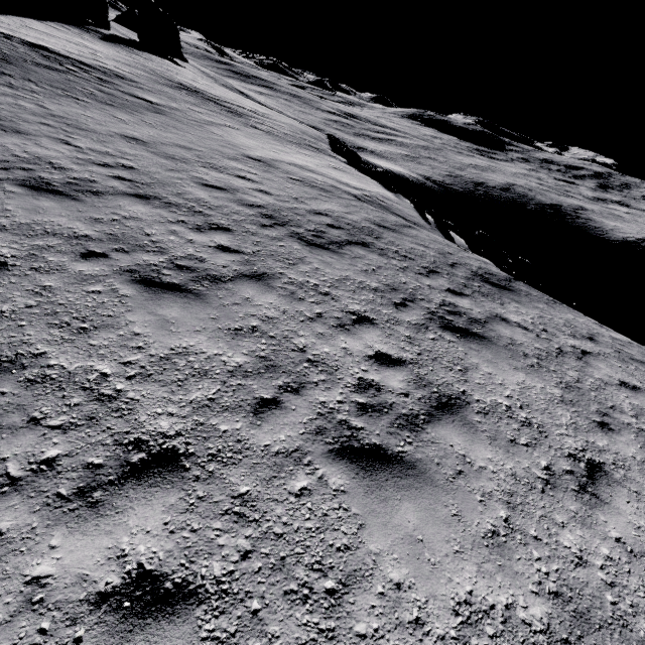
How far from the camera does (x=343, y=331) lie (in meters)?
5.71

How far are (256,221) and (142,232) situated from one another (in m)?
2.95

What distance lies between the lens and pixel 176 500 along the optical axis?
2922mm

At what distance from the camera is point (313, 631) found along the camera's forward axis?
2475mm

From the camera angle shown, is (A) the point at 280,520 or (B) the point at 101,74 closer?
(A) the point at 280,520

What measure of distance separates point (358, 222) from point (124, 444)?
31.7ft

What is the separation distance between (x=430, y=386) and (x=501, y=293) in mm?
5873

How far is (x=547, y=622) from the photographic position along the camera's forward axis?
296 cm

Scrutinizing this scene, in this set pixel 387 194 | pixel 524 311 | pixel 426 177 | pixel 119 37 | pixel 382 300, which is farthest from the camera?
pixel 426 177

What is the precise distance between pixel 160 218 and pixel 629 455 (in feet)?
32.3

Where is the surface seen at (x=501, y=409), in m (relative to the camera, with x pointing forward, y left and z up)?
(5.18, -2.88, -1.40)

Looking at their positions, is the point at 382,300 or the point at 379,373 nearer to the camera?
the point at 379,373

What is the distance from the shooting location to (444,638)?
2.66 meters

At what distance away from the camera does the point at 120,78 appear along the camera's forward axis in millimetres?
19062

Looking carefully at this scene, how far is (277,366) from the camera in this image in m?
4.59

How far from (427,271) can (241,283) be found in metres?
5.52

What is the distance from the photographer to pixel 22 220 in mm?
5703

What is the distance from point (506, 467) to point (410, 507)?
5.55 ft

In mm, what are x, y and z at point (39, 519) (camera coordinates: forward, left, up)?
(2555, 2239, -1561)

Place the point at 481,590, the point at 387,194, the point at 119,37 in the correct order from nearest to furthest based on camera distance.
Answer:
the point at 481,590 < the point at 387,194 < the point at 119,37

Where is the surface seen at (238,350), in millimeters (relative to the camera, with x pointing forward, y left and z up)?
(4629, 1208, -398)

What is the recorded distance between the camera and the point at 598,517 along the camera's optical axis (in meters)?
4.03

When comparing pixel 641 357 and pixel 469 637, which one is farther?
pixel 641 357
